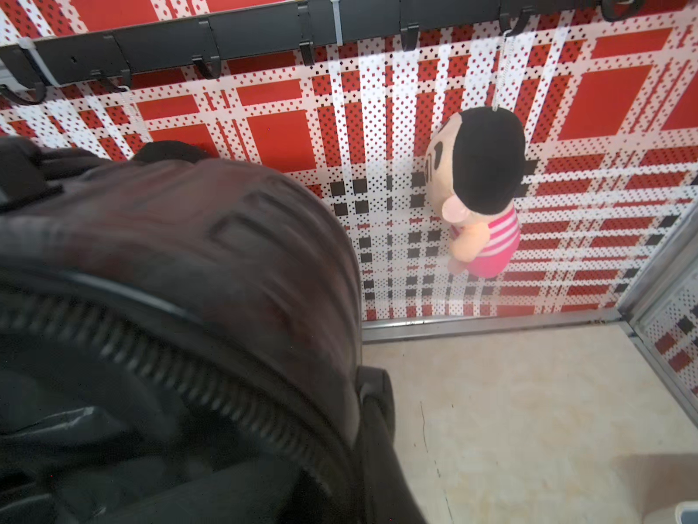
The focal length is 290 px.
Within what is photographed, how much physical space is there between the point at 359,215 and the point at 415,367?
0.877 ft

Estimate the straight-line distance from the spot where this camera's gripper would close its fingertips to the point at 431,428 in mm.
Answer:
408

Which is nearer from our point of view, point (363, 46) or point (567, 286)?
point (363, 46)

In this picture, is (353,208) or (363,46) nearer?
(363,46)

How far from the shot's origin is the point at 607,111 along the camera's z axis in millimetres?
340

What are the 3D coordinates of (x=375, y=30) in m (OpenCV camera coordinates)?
(0.023, -0.190, 0.258)

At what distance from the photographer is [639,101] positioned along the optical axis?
33.3 cm

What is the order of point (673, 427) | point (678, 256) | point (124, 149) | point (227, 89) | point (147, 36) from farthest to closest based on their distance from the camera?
1. point (678, 256)
2. point (673, 427)
3. point (124, 149)
4. point (227, 89)
5. point (147, 36)

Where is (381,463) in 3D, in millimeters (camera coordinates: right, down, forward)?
(8, 44, 70)

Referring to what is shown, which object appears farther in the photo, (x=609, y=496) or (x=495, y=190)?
(x=609, y=496)

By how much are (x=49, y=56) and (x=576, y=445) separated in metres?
0.721

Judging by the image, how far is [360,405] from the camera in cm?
9.3

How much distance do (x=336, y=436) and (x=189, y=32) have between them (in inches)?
12.32

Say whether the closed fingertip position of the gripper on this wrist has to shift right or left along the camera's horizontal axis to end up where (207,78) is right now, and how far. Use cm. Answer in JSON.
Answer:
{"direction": "left", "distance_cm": 14.1}

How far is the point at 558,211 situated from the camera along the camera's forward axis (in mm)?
431

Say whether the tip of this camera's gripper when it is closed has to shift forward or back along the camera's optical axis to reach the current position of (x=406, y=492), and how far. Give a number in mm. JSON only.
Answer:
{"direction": "back", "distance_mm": 32}

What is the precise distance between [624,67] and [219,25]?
403 millimetres

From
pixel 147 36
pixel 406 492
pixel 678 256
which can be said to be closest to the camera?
pixel 406 492

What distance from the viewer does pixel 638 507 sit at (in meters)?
0.360

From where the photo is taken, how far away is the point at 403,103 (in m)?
0.323

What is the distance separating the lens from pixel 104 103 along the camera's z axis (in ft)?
0.996

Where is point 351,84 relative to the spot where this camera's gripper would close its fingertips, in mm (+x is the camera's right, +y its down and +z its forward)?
(4, -224, 213)

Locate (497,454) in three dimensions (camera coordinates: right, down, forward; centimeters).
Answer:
(20.3, 24.6, 40.9)

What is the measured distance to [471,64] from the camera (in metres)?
0.302

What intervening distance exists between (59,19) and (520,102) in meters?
0.457

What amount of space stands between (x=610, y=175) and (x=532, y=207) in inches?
3.76

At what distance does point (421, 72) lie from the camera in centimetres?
30.4
